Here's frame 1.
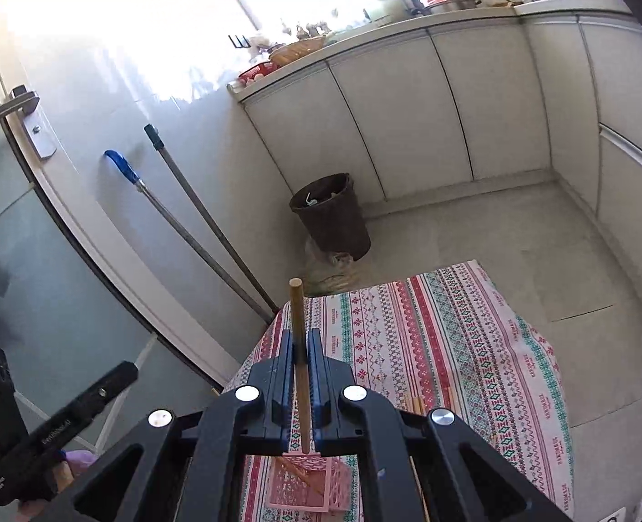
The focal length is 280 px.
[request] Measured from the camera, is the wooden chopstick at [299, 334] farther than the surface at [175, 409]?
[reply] no
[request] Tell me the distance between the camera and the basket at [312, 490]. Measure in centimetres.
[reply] 28.7 centimeters
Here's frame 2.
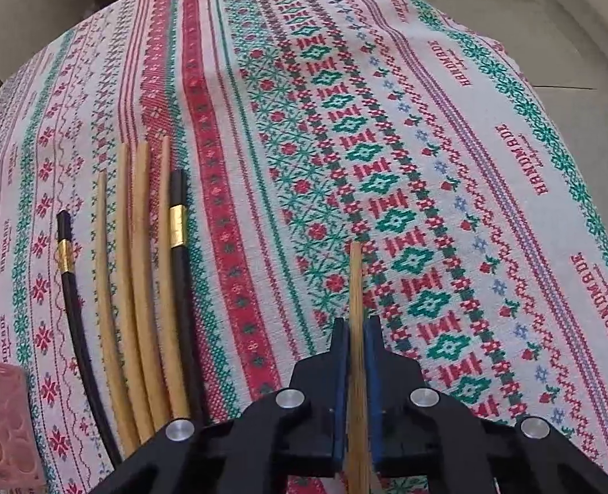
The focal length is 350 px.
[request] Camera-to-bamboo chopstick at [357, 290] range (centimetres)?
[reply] 12.3 centimeters
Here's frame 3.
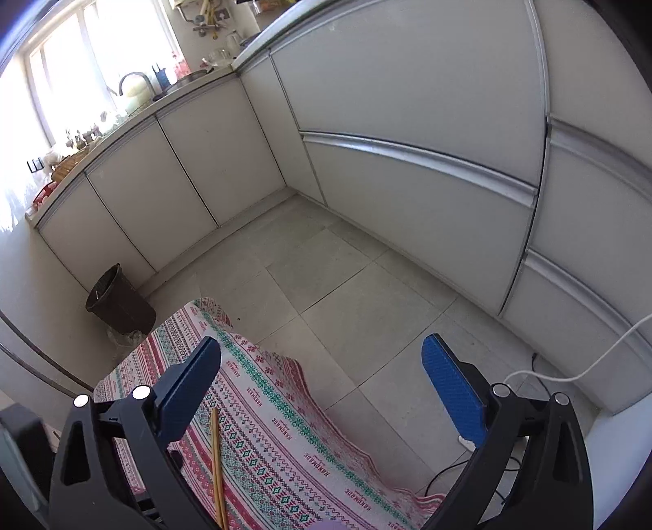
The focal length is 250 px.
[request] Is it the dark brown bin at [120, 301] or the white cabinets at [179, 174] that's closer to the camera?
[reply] the dark brown bin
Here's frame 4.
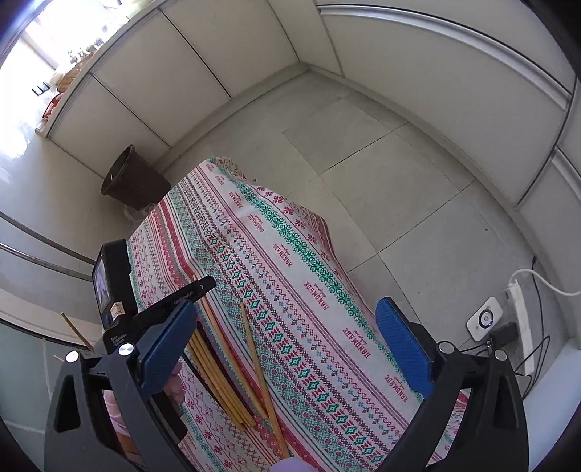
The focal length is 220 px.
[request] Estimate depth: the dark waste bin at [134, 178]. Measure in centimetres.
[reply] 76.5 centimeters
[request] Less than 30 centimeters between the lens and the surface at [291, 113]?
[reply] no
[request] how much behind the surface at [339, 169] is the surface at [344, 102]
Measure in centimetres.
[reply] 11.4 centimeters
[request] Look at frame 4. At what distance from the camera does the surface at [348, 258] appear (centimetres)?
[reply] 51.8 centimeters
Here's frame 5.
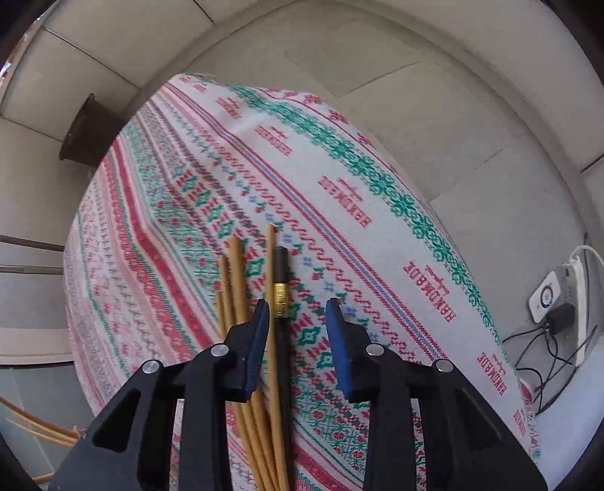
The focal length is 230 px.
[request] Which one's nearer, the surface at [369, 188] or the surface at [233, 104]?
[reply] the surface at [369, 188]
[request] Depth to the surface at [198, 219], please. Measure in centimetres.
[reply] 16.6 centimeters
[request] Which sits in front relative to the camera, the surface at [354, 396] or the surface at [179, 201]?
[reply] the surface at [354, 396]
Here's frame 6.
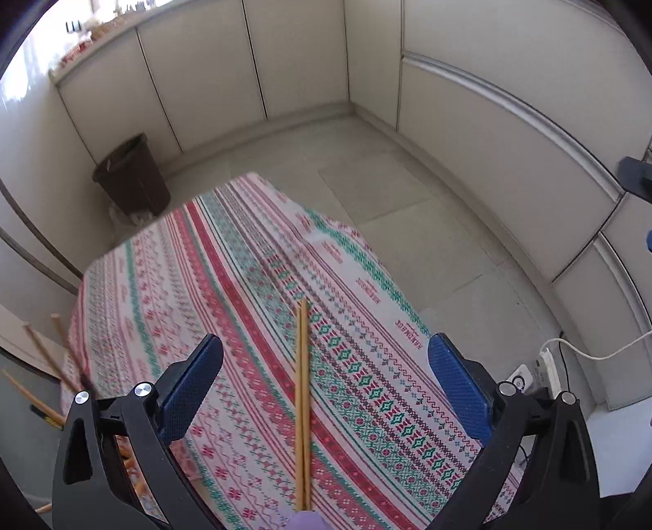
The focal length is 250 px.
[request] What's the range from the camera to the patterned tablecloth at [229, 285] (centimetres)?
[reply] 30.2 centimeters
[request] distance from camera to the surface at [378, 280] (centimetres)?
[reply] 30.1 centimeters
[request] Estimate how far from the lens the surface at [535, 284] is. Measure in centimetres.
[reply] 52.1 centimeters
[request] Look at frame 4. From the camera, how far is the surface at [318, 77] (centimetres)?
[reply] 88.6 centimeters
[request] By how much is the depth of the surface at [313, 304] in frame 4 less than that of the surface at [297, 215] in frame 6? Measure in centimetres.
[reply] 12.3 centimeters
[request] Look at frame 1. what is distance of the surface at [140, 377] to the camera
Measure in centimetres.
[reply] 39.2 centimeters
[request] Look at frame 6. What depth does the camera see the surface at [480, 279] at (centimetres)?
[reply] 57.1 centimeters
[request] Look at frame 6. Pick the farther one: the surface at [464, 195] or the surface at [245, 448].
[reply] the surface at [464, 195]
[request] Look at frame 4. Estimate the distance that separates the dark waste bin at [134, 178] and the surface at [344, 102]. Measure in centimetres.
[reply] 91.5 centimeters
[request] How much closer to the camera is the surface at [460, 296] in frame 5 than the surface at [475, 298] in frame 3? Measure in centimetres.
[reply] 40.4 centimeters
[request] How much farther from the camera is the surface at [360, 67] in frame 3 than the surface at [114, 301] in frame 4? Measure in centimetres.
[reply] 21.5 centimeters
